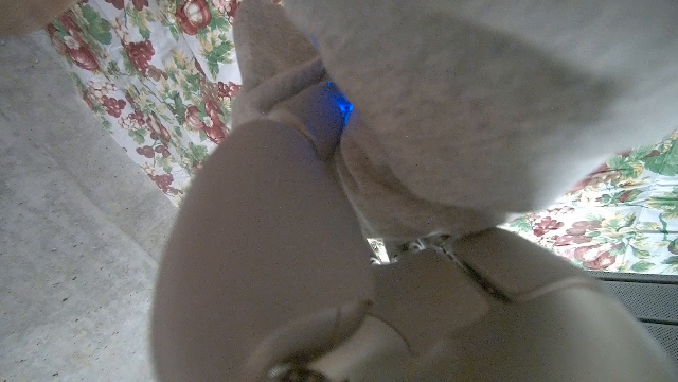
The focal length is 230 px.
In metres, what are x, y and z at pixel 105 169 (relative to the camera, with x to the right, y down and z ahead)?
(-0.705, -0.092, 0.705)

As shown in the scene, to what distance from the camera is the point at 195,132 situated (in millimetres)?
664

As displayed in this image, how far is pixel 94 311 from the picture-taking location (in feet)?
2.048

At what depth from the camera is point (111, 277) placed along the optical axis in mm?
668

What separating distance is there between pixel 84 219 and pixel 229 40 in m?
0.602

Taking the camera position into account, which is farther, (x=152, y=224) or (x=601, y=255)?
(x=152, y=224)

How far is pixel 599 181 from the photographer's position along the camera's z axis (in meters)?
0.518

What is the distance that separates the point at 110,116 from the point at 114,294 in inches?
18.84

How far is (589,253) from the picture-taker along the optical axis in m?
0.618

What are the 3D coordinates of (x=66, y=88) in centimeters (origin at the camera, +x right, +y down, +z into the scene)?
(-77.4, -29.6, 66.4)

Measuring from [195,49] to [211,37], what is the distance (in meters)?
0.054

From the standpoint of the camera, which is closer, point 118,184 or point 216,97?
point 216,97

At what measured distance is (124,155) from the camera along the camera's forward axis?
2.463ft

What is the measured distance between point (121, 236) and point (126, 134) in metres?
0.286

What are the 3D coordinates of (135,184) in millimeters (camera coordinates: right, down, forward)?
(-665, -55, 761)

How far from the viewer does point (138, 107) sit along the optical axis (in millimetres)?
664

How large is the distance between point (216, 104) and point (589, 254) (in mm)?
1035

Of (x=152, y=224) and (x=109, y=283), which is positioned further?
(x=152, y=224)

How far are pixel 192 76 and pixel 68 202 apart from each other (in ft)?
1.518

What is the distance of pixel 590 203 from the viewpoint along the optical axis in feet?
1.796

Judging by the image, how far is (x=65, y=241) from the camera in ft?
1.984
